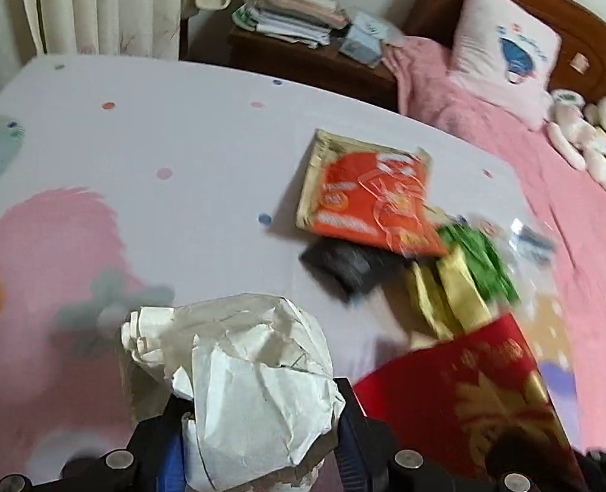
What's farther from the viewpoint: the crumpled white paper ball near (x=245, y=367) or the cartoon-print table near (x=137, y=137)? the cartoon-print table
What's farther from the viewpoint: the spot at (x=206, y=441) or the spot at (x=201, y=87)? the spot at (x=201, y=87)
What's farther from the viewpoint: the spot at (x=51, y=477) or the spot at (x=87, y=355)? the spot at (x=87, y=355)
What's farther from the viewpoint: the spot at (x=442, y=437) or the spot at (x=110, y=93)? the spot at (x=110, y=93)
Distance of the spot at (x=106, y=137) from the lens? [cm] 30.5 cm
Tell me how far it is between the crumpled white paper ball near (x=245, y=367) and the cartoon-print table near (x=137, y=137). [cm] 29.2 cm
